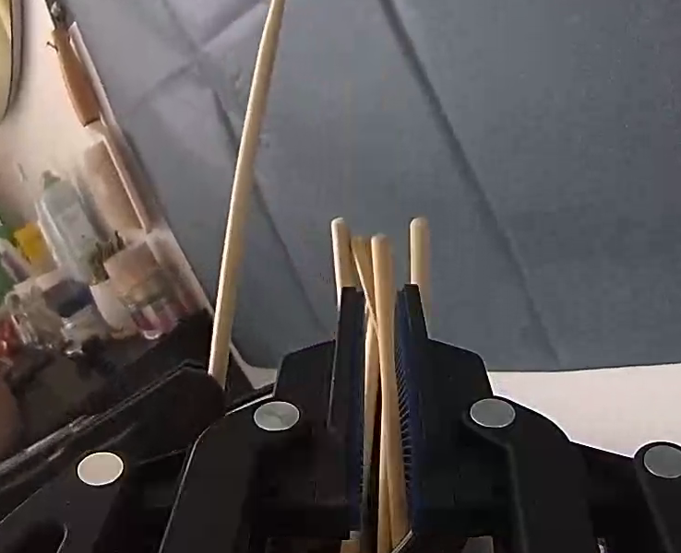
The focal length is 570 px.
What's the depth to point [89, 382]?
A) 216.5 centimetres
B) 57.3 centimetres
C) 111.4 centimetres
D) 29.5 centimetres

B

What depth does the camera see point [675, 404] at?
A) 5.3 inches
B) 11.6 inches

B

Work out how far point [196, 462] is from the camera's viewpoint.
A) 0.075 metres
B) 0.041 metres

A

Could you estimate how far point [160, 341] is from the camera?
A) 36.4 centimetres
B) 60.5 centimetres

B

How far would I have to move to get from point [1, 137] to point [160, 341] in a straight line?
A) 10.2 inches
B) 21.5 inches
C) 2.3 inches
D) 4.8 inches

B

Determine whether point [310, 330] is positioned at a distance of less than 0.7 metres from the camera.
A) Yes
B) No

A

